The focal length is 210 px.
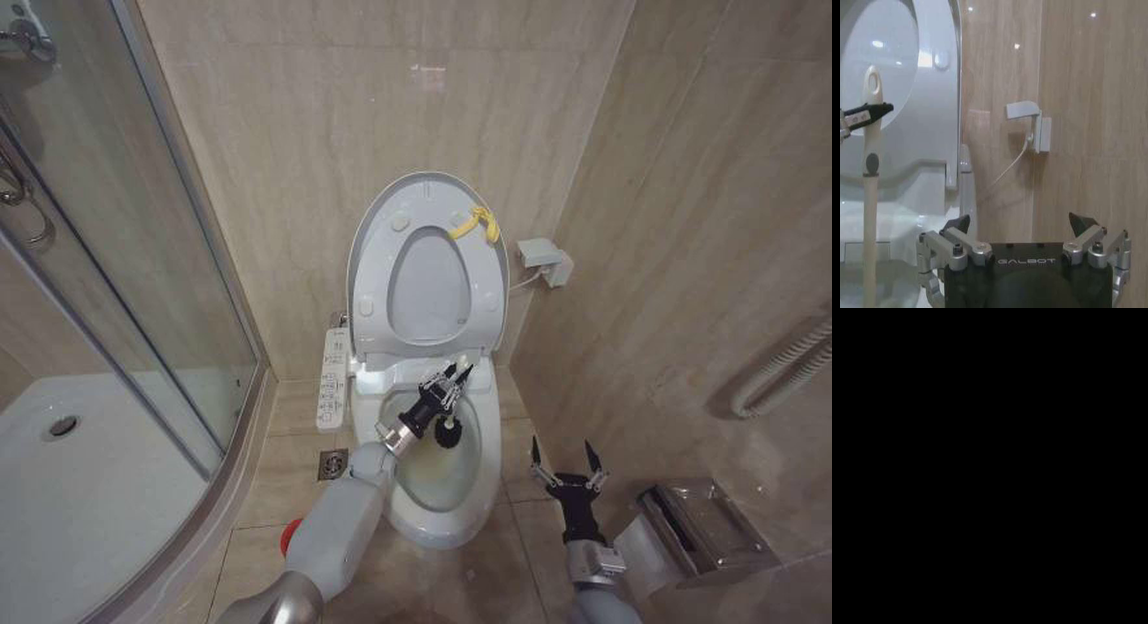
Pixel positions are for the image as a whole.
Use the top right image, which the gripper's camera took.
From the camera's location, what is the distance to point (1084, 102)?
1.617ft

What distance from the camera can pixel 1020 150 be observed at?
33.49 inches

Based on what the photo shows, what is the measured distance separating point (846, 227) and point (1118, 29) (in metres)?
0.59

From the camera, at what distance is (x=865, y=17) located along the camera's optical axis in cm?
51.5

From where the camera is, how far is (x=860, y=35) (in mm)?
509

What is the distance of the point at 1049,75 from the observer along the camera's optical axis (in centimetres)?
73.3

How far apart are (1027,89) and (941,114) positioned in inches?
19.64

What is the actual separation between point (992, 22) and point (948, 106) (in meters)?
0.52

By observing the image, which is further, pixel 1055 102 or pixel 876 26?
pixel 1055 102

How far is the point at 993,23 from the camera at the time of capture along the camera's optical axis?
2.733 ft

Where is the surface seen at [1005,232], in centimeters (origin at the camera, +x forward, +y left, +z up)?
(83.0, -4.8, -23.6)

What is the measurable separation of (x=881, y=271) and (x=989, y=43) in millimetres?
682

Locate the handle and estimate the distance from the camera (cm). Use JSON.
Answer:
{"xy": [869, 192], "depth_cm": 31.1}

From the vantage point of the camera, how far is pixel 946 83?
1.422 feet

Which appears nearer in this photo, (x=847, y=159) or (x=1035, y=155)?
(x=847, y=159)

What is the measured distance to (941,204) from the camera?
1.485ft

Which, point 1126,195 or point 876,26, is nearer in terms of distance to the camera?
point 1126,195

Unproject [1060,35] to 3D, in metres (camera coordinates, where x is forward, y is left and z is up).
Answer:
(0.661, -0.217, 0.290)
